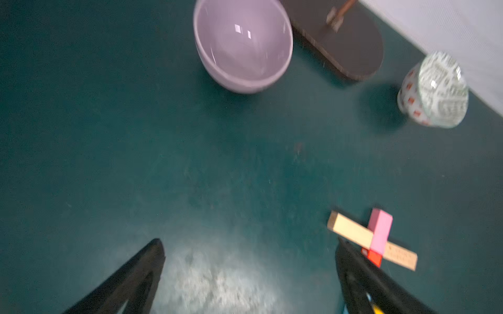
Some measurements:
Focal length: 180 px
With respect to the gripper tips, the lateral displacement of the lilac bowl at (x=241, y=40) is 0.010 m to the left.
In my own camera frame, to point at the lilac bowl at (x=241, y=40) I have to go up.
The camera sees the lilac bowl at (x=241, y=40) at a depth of 0.241 m.
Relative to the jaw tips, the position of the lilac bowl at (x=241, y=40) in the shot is higher.
